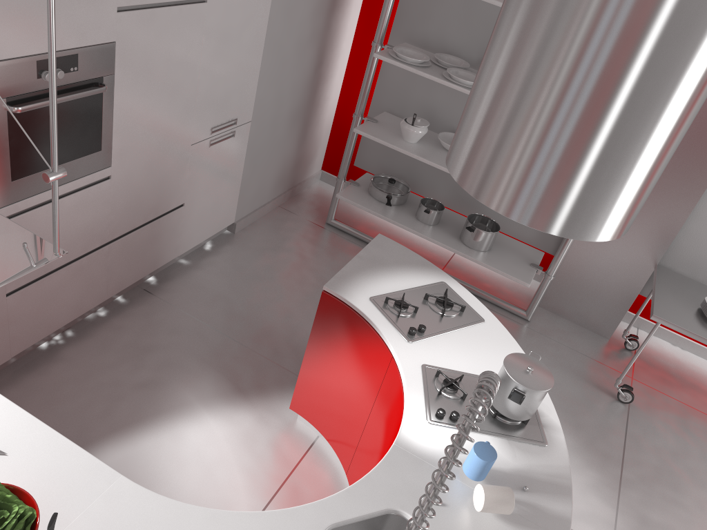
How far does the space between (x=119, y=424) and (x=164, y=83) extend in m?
1.65

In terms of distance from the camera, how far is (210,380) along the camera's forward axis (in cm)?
321

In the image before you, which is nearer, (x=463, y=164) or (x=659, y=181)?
(x=463, y=164)

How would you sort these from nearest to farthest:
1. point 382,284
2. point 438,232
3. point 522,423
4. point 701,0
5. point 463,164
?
point 701,0 → point 463,164 → point 522,423 → point 382,284 → point 438,232

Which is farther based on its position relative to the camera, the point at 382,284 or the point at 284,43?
the point at 284,43

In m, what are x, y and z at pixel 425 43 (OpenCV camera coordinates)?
(0.50, -1.53, 4.23)

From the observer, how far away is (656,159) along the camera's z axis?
1719mm

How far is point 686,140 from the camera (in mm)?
3726

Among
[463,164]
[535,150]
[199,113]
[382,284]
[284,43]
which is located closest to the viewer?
[535,150]

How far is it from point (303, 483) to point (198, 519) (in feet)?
4.15

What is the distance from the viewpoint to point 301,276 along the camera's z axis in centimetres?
416

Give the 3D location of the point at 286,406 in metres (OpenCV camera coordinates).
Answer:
(-0.35, 0.74, 3.20)

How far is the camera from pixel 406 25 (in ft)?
13.9

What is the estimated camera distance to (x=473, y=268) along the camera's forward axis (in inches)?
190

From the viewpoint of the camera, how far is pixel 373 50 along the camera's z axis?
4056 mm

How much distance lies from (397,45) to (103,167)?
216cm

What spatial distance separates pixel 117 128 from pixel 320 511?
1992 mm

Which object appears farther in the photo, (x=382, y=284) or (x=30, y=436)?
(x=382, y=284)

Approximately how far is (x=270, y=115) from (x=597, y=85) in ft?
9.35

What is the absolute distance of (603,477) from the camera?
3.35 metres

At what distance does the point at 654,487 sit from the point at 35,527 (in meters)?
3.17

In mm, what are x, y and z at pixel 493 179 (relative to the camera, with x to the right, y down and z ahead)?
(415, -253, 1816)

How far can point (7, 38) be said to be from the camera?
2141mm
